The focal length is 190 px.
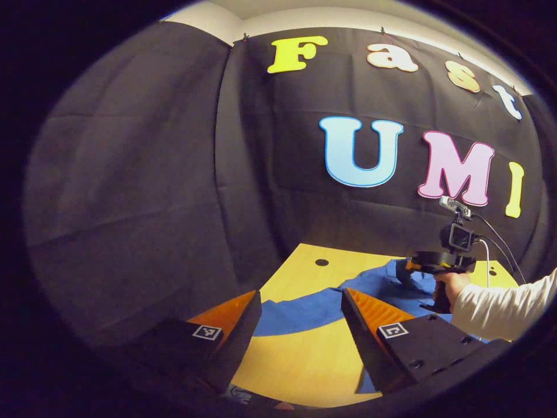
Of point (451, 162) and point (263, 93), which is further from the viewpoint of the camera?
point (263, 93)

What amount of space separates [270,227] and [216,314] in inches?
33.58

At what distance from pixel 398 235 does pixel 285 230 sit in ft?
1.764

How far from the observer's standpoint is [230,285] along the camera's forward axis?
899 mm

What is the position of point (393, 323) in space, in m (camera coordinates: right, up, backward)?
(0.063, -0.074, -0.071)

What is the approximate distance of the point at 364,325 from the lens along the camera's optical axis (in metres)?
0.078

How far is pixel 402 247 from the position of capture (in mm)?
682

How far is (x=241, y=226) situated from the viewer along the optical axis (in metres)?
0.892

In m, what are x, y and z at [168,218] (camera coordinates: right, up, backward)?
(-0.430, -0.037, -0.632)

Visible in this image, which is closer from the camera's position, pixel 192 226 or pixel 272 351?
pixel 272 351

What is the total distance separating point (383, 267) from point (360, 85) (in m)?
0.853

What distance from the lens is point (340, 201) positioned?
29.36 inches

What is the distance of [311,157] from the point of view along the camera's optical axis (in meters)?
0.732

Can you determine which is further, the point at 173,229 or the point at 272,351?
the point at 173,229

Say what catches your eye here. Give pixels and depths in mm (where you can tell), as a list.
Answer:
- white sleeve [507, 305]
- yellow tabletop [300, 360]
- jacket [387, 285]: 513 mm

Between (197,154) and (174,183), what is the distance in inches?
6.77

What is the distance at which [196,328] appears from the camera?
0.235 ft

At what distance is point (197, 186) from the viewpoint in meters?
0.728
